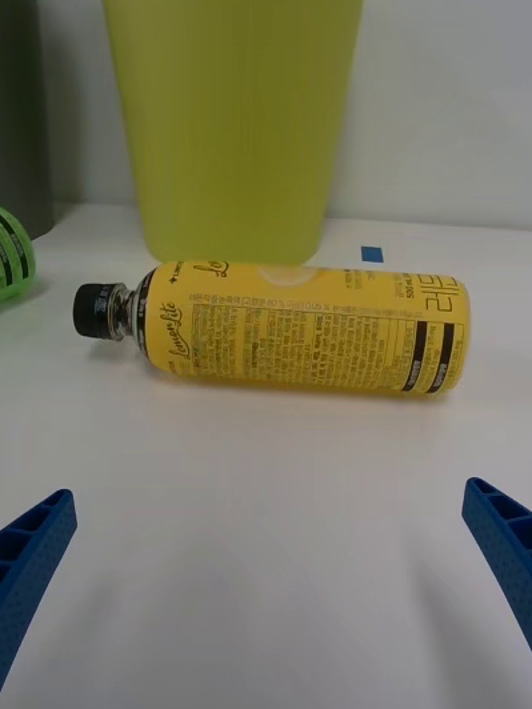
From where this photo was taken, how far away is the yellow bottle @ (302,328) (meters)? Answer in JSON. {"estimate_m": 0.258}
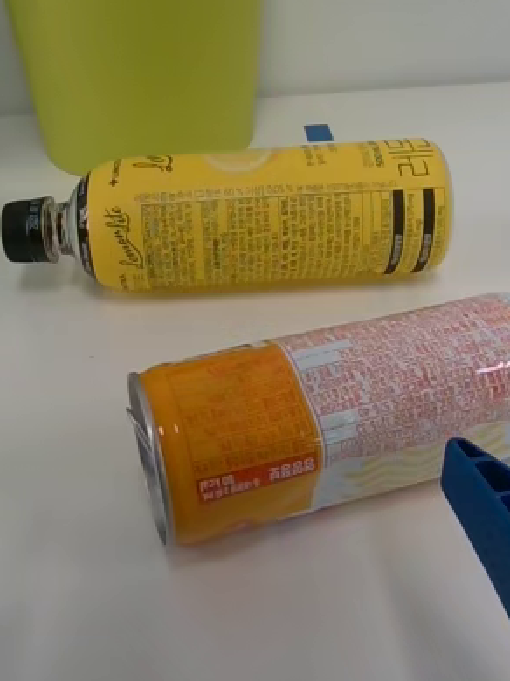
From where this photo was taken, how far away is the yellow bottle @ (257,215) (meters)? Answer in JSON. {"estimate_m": 0.298}
